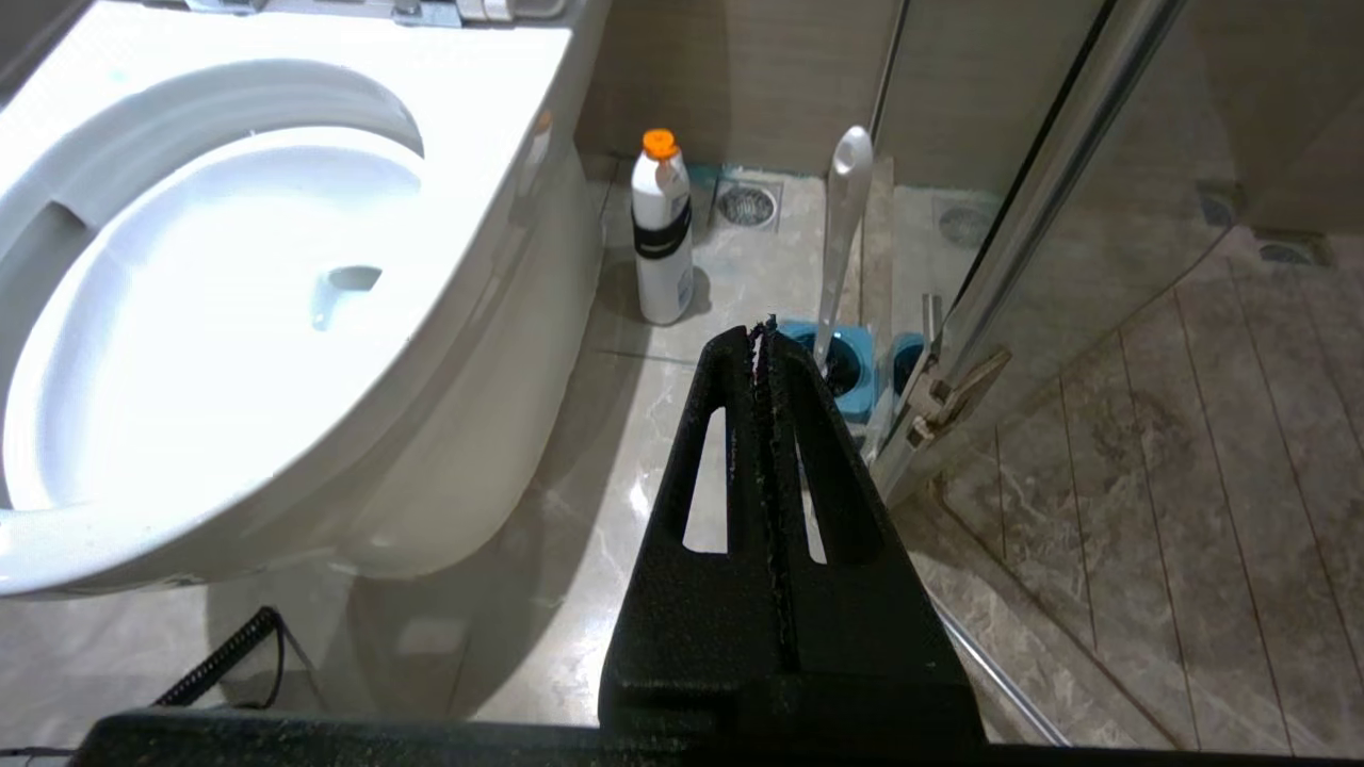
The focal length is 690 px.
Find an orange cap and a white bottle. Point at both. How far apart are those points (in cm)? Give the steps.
Orange cap: pixel (661, 145), depth ≈ 68.3 cm
White bottle: pixel (661, 188), depth ≈ 71.0 cm
Offset in the image plane ≈ 3.5 cm
Depth offset = 71.0 - 68.3 = 2.7 cm
Total distance = sqrt(offset in the image plane^2 + depth offset^2) = sqrt(3.5^2 + 2.7^2) = 4.4 cm
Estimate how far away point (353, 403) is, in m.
0.380
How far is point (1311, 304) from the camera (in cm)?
88.1
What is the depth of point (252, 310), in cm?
60.6
